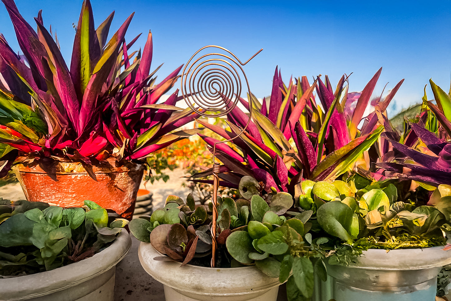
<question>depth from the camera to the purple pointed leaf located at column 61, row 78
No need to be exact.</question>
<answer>65 centimeters</answer>
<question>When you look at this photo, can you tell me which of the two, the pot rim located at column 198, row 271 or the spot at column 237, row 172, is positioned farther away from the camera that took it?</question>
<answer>The spot at column 237, row 172</answer>
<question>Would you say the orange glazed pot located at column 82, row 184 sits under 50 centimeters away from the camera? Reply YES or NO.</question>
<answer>NO</answer>
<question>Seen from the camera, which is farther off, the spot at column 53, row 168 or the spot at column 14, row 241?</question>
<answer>The spot at column 53, row 168</answer>
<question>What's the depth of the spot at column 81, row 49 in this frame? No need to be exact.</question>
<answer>66 centimeters</answer>
